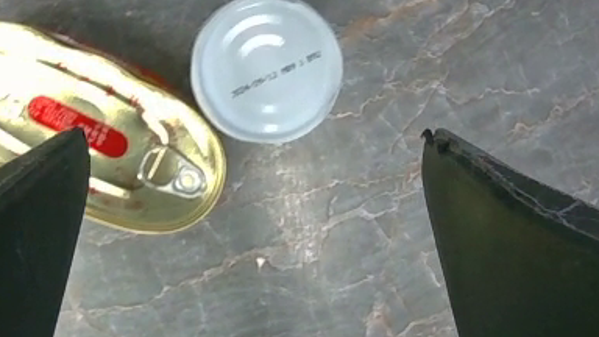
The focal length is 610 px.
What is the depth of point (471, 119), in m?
0.339
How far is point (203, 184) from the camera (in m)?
0.290
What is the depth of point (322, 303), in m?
0.341
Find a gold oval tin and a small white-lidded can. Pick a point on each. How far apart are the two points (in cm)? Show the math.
Gold oval tin: at (5, 85), depth ≈ 28.1 cm
Small white-lidded can: at (265, 58), depth ≈ 25.8 cm
Offset across the image ≈ 12.1 cm
Depth offset = 28.1 - 25.8 = 2.3 cm
Straight-line distance = sqrt(offset across the image^2 + depth offset^2) = sqrt(12.1^2 + 2.3^2) = 12.3 cm
